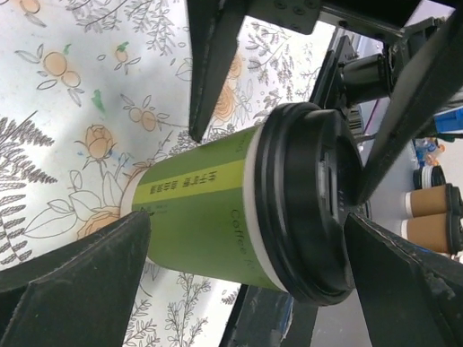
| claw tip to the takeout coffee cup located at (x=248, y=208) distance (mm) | 18 |
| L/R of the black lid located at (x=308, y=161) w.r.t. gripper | right |
